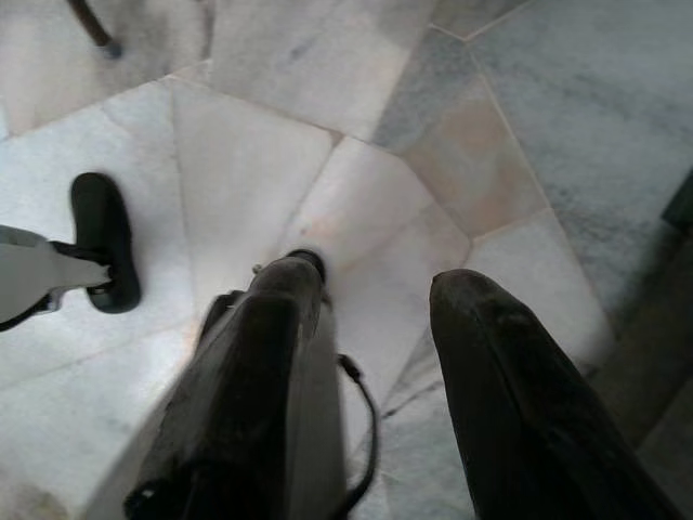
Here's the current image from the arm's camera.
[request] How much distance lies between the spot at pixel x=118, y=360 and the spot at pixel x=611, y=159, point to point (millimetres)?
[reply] ~775 mm.
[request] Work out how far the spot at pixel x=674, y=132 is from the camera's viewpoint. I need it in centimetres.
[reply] ~59.9 cm.
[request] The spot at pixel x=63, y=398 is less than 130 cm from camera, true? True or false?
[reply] True.
